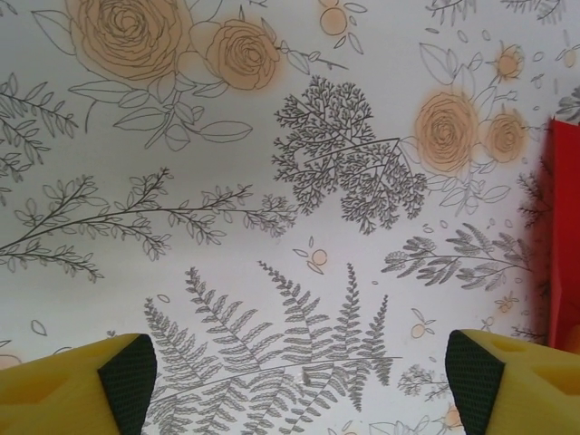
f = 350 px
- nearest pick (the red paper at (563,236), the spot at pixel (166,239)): The spot at pixel (166,239).
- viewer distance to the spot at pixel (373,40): 157 millimeters.
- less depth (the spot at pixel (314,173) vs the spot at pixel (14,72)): The spot at pixel (14,72).
